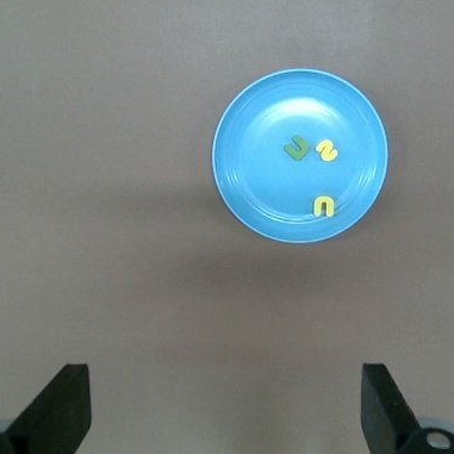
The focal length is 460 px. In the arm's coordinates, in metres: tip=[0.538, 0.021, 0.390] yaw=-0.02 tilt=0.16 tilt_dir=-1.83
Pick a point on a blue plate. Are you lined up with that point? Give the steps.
Blue plate: at (302, 143)
Where the gripper would land: (259, 171)
Gap right in the image ~ 0.049 m
Gap up in the image ~ 0.032 m
Image right, in the arm's axes = (cos(yaw), sin(yaw)) = (cos(-0.02), sin(-0.02)) = (1.000, -0.020)
Image up, in the arm's axes = (-sin(yaw), cos(yaw)) = (0.020, 1.000)
Move = gap right * image right + gap up * image up = 0.049 * (1.000, -0.020) + 0.032 * (0.020, 1.000) = (0.050, 0.031) m
Goal = tip + move = (0.538, 0.021) + (0.050, 0.031) = (0.588, 0.052) m
Distance to move = sqrt(0.050**2 + 0.031**2) = 0.059 m
Lined up (within 0.02 m)? 0.059 >= 0.02, so no
